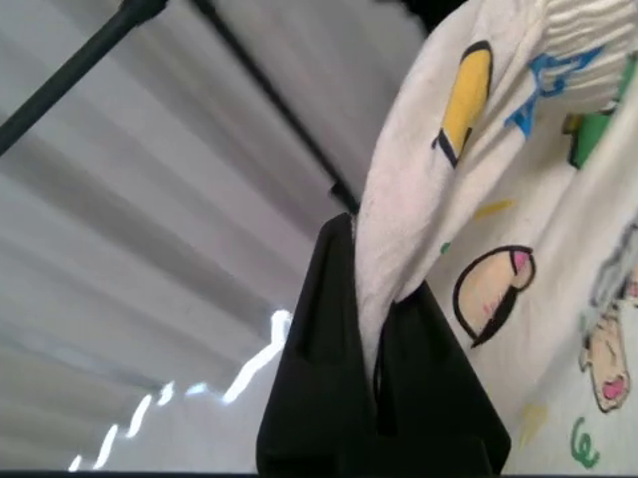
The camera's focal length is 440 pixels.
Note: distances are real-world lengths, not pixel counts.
* **range pixel (262,306) to pixel (197,229):** 44 cm.
* **true distance pixel (165,348) to pixel (129,167):** 70 cm.
* **Distance (pixel (180,134), pixel (266,256)):** 52 cm.
* **farther from viewpoint pixel (266,256) vs pixel (180,134):** Pixel (266,256).
